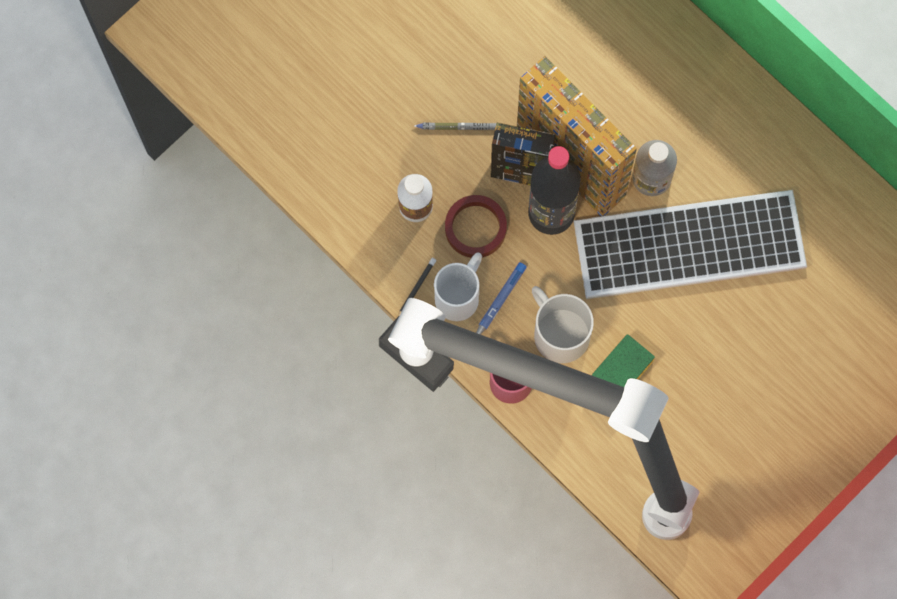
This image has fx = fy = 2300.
| the bottle @ (415, 198) observed depth (metres) | 3.6 |
| the mug @ (562, 326) depth from viewpoint (metres) | 3.7 |
| pixel (655, 587) distance to camera (metres) | 4.3 |
| pixel (297, 542) vs the keyboard @ (689, 244) nearer | keyboard @ (689, 244) |
| lens-to-pixel (264, 29) distance (metres) | 3.8 |
